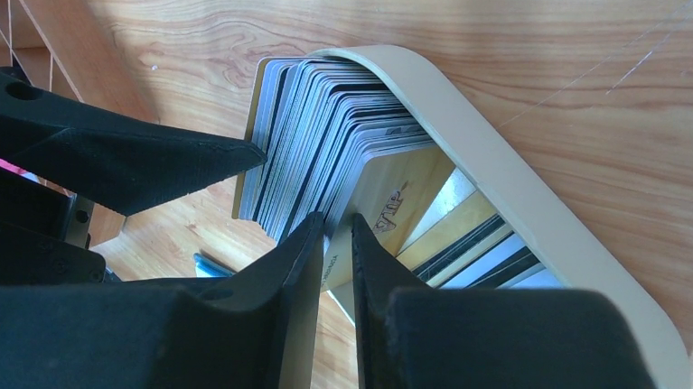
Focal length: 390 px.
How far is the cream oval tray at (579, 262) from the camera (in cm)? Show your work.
Actual span: about 15.6 cm
Edges: (359, 46), (689, 361)
Span in pixels = sqrt((689 - 359)^2 + (361 - 46)^2) = 456 px
Depth = focal length * actual span / span in pixels = 390 * 15.6 / 456 = 13.3 cm
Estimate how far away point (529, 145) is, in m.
0.149
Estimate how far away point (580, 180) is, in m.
0.141
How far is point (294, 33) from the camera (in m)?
0.208
